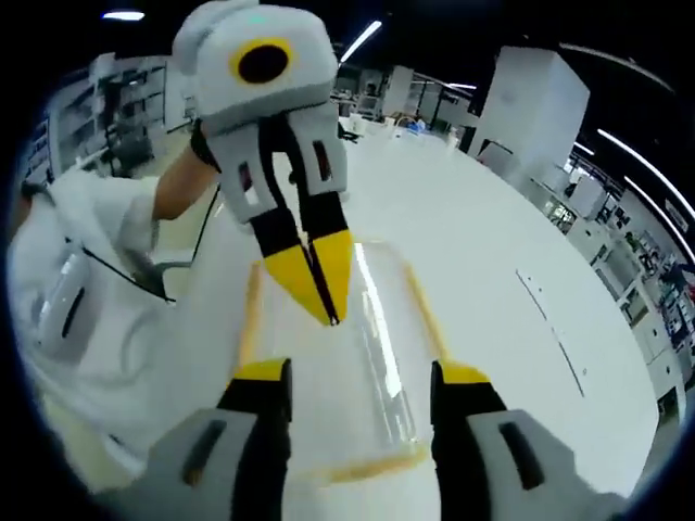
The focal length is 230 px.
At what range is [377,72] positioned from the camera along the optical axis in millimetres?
3836

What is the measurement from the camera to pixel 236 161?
0.094 m

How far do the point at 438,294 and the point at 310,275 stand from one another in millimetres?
225

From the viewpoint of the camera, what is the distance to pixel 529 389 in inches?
7.63

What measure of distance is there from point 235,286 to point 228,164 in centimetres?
18.1

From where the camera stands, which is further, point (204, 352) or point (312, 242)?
point (204, 352)

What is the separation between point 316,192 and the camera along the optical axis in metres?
0.108

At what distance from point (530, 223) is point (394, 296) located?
2.157 feet

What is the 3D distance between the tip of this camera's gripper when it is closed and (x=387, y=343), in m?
0.102

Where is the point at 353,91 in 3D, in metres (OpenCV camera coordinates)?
(-0.152, -3.925, 4.115)

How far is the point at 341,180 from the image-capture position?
0.362ft

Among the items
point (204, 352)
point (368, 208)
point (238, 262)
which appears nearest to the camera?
point (204, 352)

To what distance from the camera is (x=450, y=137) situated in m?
1.293

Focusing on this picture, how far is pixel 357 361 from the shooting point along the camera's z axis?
0.204 m

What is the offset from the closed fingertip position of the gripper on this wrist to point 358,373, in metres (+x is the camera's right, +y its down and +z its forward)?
(-0.012, 0.047, 0.067)

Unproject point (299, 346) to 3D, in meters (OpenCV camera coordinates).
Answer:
(-0.058, 0.079, 0.204)

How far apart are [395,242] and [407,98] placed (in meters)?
5.466

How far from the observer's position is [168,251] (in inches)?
18.28

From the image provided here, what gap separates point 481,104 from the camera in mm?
2531

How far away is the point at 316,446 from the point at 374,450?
4.7cm

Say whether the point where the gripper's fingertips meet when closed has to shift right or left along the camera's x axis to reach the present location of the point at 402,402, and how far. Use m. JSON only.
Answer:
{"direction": "right", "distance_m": 0.027}

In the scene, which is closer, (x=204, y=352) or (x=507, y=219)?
(x=204, y=352)

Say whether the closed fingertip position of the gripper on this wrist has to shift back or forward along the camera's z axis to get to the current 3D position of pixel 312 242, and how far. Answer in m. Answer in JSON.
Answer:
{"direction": "back", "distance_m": 0.020}

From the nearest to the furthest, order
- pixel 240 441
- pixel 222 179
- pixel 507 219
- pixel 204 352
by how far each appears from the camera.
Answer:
pixel 240 441 < pixel 222 179 < pixel 204 352 < pixel 507 219

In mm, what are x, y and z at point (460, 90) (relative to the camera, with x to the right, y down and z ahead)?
(2015, -3471, 3248)

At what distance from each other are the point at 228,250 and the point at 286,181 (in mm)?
239
